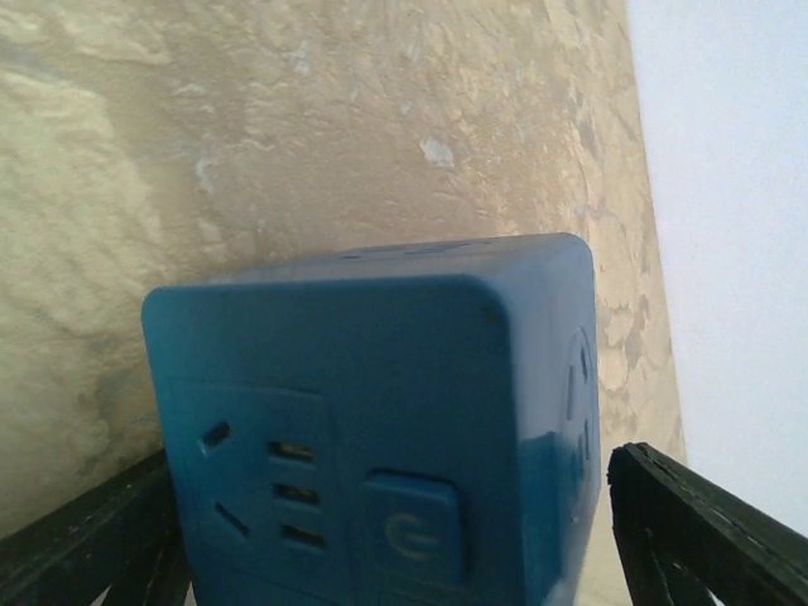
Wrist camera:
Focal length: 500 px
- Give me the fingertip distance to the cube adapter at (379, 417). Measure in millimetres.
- Close to 41 mm.
